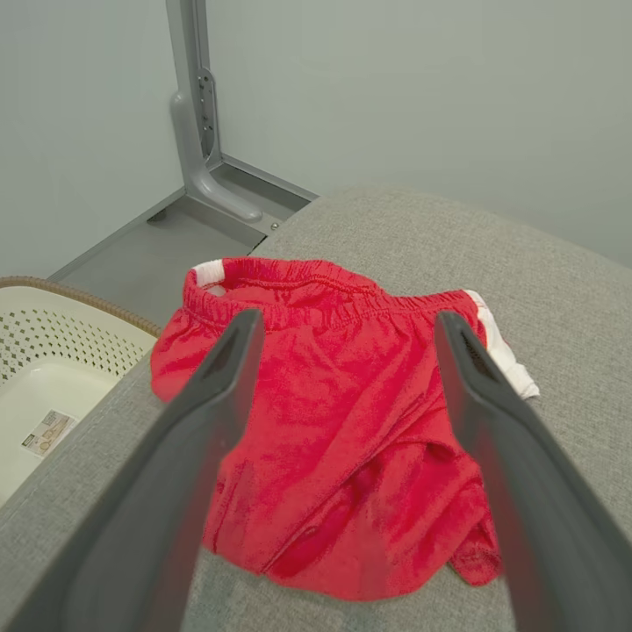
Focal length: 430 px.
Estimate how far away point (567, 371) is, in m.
0.256
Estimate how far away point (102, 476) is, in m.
0.206
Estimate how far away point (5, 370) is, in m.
0.571
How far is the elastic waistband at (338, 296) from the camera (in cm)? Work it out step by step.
Actual size ~ 16.2 cm
Edges: (183, 290), (473, 302)
Size in pixels = sqrt((473 - 183)**2 + (302 - 290)**2) = 290 px
Distance = focal length * actual size / size in pixels = 430 * 16.2 / 290 = 24.0 cm
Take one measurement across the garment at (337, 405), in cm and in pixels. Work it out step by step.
Actual size ~ 15.1 cm
Edges: (300, 587), (364, 277)
Size in pixels = sqrt((364 - 300)**2 + (587 - 277)**2) = 317 px
